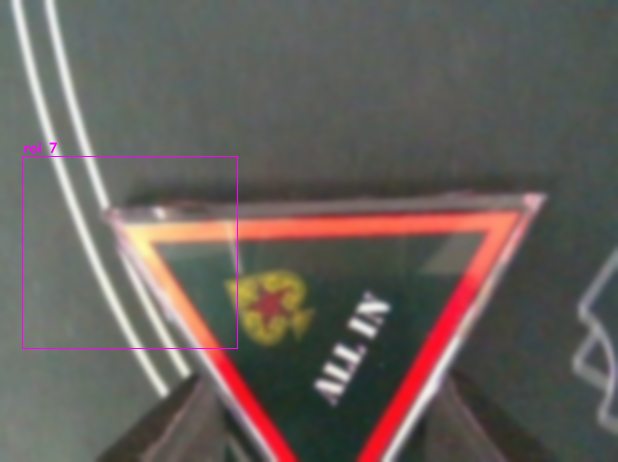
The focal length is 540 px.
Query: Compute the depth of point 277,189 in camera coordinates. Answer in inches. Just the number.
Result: 3.6
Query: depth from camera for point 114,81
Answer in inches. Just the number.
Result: 3.5
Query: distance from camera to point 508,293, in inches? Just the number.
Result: 3.7
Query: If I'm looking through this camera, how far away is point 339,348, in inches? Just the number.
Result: 3.3
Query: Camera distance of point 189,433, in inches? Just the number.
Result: 2.9
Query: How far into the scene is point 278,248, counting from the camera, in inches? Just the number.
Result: 3.2
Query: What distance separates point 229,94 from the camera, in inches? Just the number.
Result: 3.5
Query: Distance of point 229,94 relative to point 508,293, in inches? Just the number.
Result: 2.3
